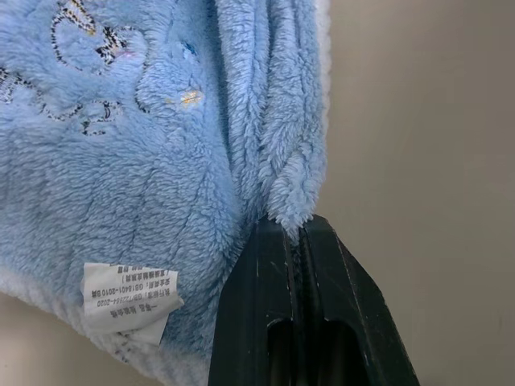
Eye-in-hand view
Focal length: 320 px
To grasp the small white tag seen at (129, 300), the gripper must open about 2.3 cm.
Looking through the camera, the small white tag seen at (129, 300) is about 7.9 cm away.
